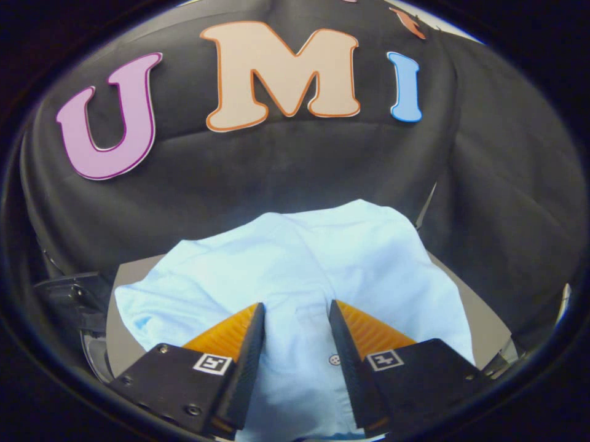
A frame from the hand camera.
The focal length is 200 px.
What is the depth value of point (203, 105) in centimetres? Return JSON. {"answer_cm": 27.5}
depth from camera for point (269, 125)
(in centimetres) Return JSON. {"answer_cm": 35.2}
How far do you reckon point (153, 120) is from point (380, 129) in centimetres? Return JSON. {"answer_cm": 52.1}
Find the depth of point (153, 120). (in centimetres) Return JSON. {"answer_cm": 25.5}
Need to know how much deeper point (354, 167) is than point (165, 227). (in centimetres) Return JSON. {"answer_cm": 8.0}
